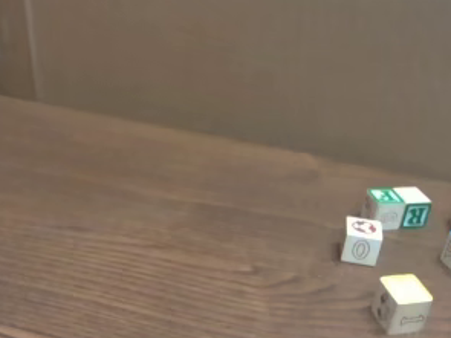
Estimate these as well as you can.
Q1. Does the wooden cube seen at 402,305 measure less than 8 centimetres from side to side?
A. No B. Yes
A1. B

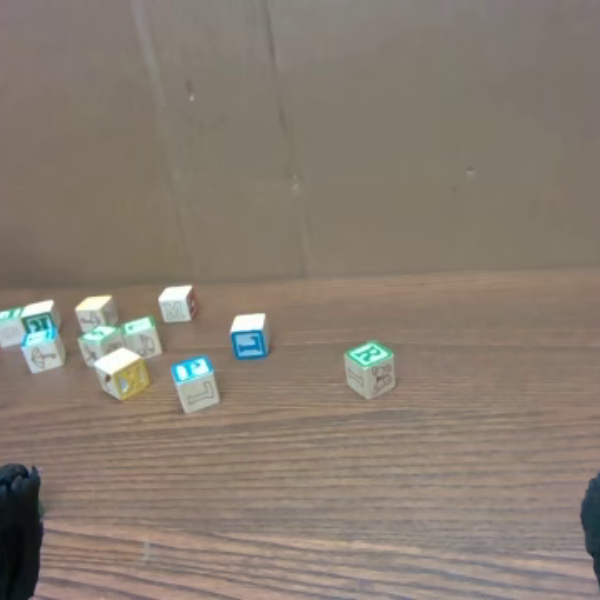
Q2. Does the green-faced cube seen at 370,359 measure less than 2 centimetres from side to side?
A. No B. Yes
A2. A

